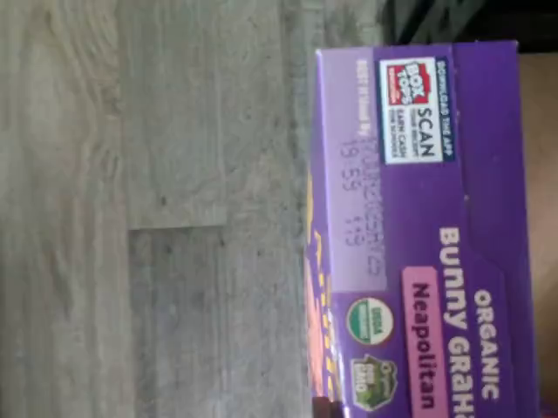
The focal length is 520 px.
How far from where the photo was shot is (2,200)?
451mm

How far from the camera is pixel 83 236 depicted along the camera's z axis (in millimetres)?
450

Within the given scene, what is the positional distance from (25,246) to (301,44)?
292 mm

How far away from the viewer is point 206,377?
445 millimetres

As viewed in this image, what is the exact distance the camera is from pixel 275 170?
0.45 meters

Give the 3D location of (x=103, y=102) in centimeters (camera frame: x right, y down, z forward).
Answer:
(-15.8, -10.0, 45.6)

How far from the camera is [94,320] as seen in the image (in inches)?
17.58

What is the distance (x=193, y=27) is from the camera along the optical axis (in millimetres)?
458

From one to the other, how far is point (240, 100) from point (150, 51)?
3.47 inches

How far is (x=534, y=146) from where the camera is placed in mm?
380

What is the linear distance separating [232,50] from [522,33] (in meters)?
0.23

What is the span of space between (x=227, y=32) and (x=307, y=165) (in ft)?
0.44

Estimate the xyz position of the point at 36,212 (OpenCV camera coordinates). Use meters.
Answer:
(-0.213, -0.005, 0.451)

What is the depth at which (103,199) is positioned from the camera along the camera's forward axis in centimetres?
45.2

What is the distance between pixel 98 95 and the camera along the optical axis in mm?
456

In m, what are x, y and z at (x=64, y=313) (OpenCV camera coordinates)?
(-0.188, 0.080, 0.447)

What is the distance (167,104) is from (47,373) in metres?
0.25

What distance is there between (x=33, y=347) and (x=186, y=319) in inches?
5.09
